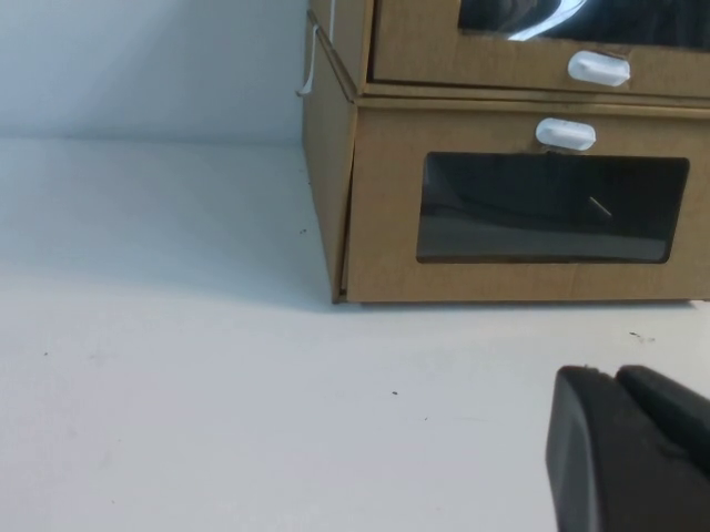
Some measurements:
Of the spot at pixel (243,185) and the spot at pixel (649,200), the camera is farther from the spot at pixel (243,185).
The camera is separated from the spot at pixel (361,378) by 40 centimeters.
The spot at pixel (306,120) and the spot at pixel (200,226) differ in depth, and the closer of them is the spot at pixel (200,226).
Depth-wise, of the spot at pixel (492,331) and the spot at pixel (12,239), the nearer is the spot at pixel (492,331).
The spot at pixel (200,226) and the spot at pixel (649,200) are 35 centimeters apart.
